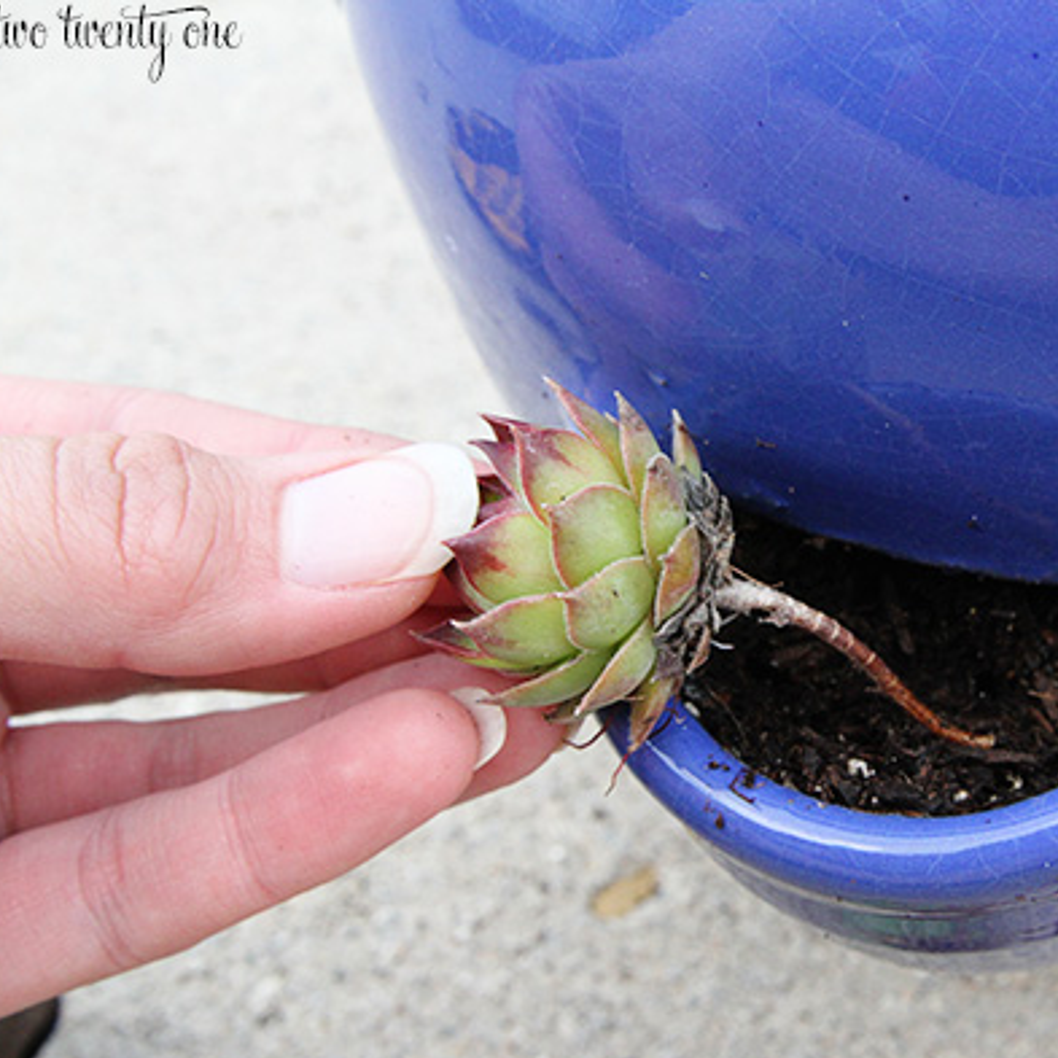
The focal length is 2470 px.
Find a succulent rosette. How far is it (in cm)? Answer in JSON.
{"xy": [590, 566], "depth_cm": 22.0}
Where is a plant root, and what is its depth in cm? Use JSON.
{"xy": [846, 647], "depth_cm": 23.9}
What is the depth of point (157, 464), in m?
0.235
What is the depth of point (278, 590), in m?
0.240
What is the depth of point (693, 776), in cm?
23.9
